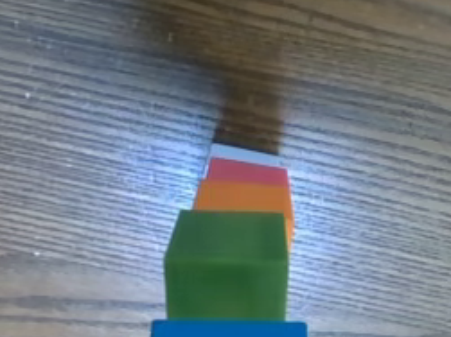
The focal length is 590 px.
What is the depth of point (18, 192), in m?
0.228
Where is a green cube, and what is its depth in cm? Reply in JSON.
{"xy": [229, 257], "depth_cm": 12.5}
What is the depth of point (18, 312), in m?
0.249
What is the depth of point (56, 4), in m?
0.202
